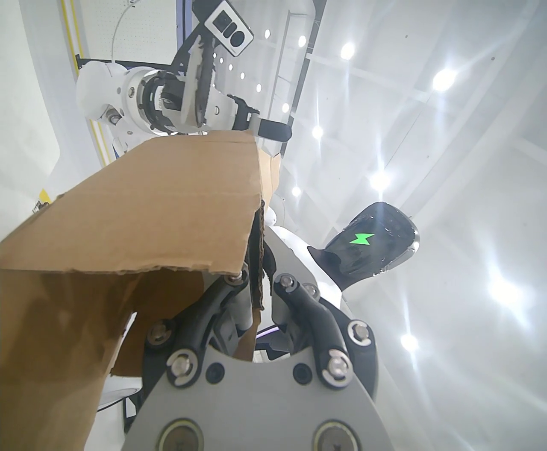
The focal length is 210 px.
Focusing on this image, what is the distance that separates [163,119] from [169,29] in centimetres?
286.1

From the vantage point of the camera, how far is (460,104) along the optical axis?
2.90m

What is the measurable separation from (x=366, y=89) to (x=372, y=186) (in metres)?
1.88

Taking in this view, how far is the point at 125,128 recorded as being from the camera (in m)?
0.26

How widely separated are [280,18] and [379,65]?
299.4 cm

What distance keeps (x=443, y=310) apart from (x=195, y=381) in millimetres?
4463

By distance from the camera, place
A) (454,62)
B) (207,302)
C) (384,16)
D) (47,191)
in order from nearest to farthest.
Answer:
(207,302), (47,191), (454,62), (384,16)

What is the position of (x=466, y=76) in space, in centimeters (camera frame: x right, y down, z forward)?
(310.1, -231.4, 274.0)

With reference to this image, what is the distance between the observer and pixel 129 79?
0.22 m

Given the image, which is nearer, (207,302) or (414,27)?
(207,302)

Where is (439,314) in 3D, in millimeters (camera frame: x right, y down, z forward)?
(2924, 1398, 3186)

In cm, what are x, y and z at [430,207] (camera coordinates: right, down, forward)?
(292.4, -38.1, 340.8)

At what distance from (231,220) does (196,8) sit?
24.4 cm

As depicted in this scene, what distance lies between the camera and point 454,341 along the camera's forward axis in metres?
2.92

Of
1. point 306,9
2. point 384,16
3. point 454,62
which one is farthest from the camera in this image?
point 306,9

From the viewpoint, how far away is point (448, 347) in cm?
299.9

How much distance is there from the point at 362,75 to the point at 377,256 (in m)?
4.75

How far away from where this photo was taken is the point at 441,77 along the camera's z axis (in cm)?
298.2

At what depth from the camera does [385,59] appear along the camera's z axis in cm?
342.0

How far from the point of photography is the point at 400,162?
12.362 ft

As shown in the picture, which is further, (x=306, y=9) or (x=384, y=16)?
(x=306, y=9)

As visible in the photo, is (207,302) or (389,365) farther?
(389,365)

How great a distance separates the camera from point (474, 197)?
2.84m
